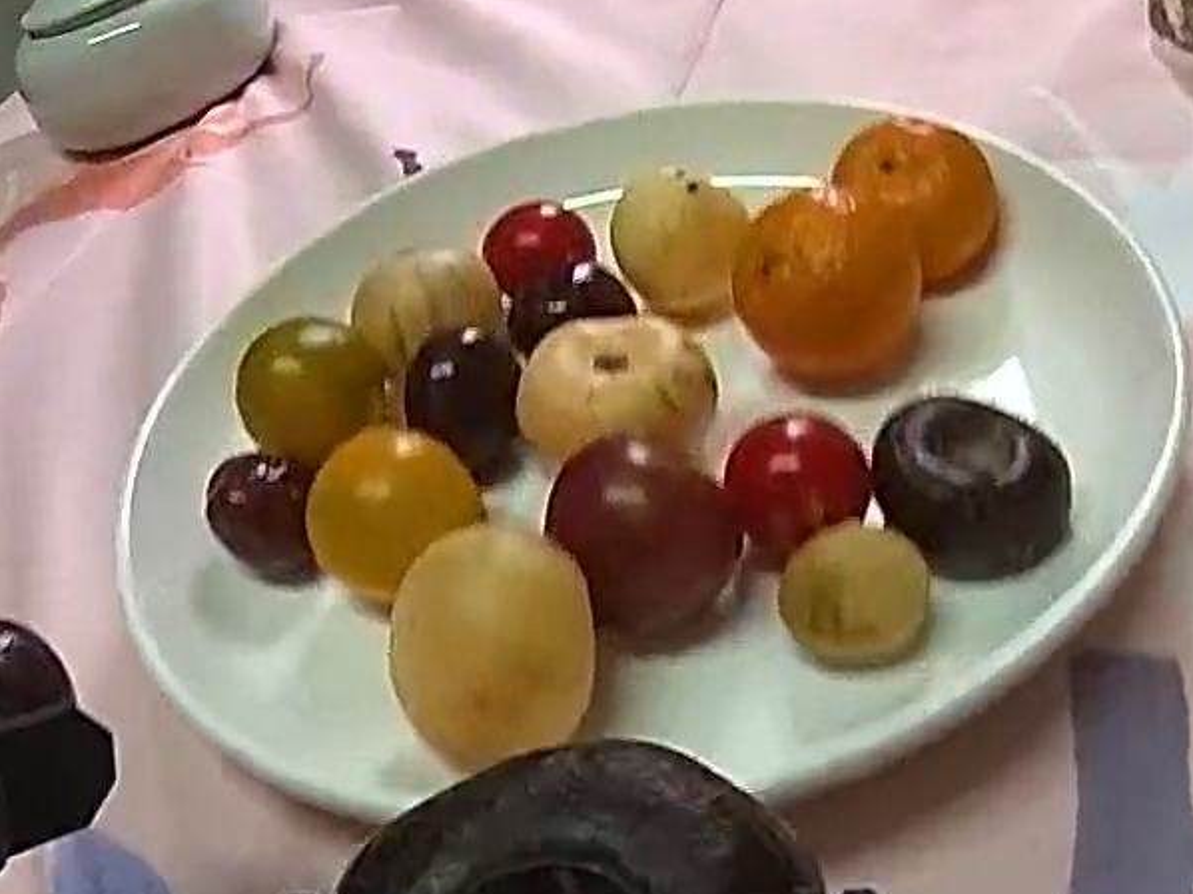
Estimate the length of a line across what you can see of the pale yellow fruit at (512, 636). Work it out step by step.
Real size ≈ 4.1 cm
Opposite edges: (389, 677), (592, 611)
Apparent size = √((592 − 389)² + (677 − 611)²) = 213 px
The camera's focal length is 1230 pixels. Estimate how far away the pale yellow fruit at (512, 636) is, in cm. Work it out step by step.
Distance from the camera = focal length × real size ÷ apparent size = 1230 × 4.1 ÷ 213 = 23.7 cm
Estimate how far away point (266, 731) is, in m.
0.245
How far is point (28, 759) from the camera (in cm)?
15.3
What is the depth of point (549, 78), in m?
0.479
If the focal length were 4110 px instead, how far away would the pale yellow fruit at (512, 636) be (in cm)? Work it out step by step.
Distance from the camera = focal length × real size ÷ apparent size = 4110 × 4.1 ÷ 213 = 79.1 cm
